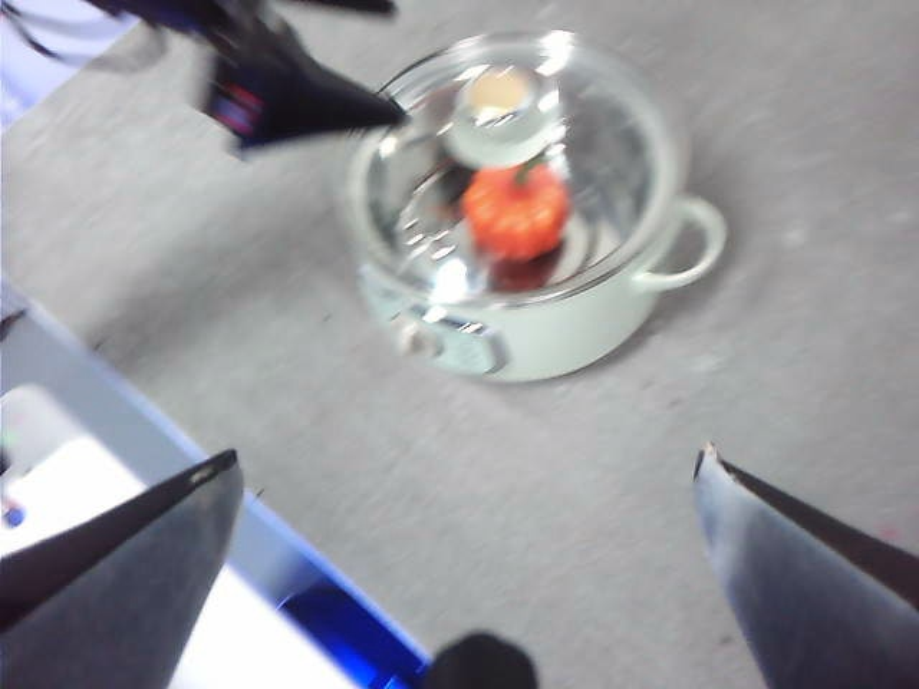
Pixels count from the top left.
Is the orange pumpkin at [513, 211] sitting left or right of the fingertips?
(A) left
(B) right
(B) right

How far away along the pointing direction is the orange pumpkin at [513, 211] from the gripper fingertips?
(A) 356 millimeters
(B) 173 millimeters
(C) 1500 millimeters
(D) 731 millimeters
(A) 356 millimeters

